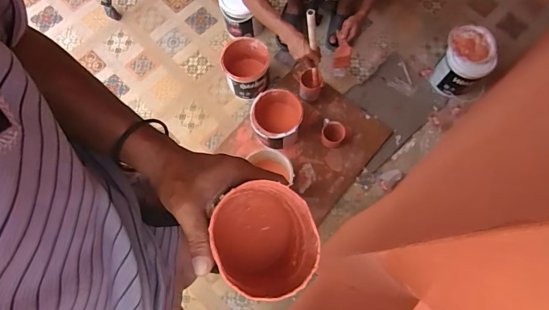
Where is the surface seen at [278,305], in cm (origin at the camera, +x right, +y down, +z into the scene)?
(1.2, 51.0, 122.3)

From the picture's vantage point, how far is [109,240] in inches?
12.35

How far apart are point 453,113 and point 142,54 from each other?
1.330 m

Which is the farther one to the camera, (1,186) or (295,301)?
(295,301)

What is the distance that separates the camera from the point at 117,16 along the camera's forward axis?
1.639 m

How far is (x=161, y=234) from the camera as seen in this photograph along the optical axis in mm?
456

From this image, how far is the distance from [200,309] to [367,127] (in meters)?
0.940

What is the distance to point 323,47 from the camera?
1535 millimetres

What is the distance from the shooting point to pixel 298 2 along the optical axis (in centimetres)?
155.4

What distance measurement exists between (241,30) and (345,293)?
1.104 metres

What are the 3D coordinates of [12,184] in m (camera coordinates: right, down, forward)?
(-0.147, 0.016, 0.203)

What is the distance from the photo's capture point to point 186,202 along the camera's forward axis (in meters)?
0.339

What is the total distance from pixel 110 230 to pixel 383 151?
127.2 centimetres

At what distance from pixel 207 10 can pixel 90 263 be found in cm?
153.8

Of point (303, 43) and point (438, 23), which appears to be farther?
point (438, 23)

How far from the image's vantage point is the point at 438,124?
143.4 cm

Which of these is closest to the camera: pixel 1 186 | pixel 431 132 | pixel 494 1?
pixel 1 186

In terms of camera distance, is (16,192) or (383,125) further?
(383,125)

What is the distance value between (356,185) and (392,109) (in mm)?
361

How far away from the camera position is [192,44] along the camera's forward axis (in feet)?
5.179

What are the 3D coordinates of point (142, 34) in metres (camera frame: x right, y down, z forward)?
(-0.589, -0.538, 1.607)

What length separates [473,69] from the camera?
1341mm

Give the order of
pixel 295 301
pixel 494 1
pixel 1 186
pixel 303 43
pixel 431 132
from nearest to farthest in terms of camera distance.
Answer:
pixel 1 186 → pixel 303 43 → pixel 295 301 → pixel 431 132 → pixel 494 1
